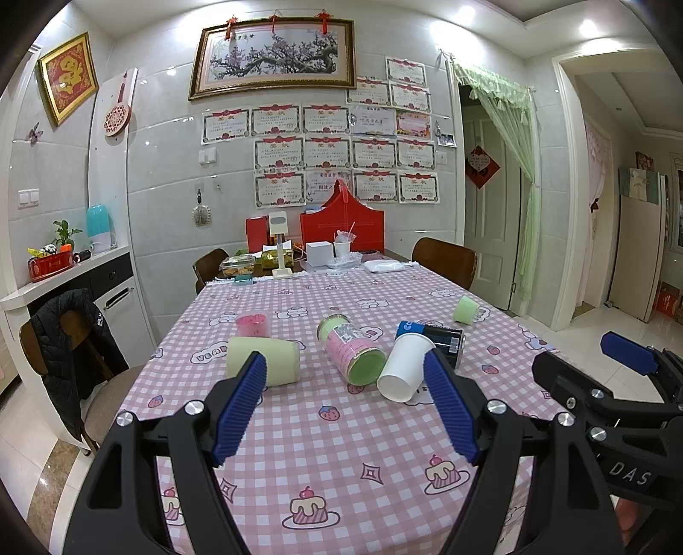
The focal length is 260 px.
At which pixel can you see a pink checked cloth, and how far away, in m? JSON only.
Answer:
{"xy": [342, 453], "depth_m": 0.261}

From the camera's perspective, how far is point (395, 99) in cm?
129.1

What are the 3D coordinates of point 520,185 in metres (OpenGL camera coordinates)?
(1.554, 0.886, -1.821)

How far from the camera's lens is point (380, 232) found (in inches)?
51.83

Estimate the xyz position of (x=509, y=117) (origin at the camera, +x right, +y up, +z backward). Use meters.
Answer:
(1.296, 1.316, -1.443)

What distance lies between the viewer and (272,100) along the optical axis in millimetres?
1154

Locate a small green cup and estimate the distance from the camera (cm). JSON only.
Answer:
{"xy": [465, 310], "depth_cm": 52.4}

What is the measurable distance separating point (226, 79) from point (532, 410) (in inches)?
70.77

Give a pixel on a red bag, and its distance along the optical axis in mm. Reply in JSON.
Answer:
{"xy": [324, 226], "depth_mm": 1249}

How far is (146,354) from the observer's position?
1264mm

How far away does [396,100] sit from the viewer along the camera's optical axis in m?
1.294

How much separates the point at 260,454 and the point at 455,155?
5.988ft

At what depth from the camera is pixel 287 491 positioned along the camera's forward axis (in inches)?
8.14

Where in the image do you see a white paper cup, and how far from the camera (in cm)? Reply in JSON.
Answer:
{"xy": [404, 367], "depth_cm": 33.4}

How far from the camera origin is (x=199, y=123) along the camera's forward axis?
3.596 ft

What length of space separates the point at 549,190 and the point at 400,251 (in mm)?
1510

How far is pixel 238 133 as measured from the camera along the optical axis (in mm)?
1175

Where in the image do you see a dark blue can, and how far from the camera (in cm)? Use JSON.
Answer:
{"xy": [440, 337], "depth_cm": 39.0}

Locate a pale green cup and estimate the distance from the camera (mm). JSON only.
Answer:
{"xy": [282, 360], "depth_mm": 357}

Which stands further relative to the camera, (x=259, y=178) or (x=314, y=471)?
(x=259, y=178)

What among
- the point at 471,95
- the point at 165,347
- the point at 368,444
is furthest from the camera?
the point at 471,95

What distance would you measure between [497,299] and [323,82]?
2358mm
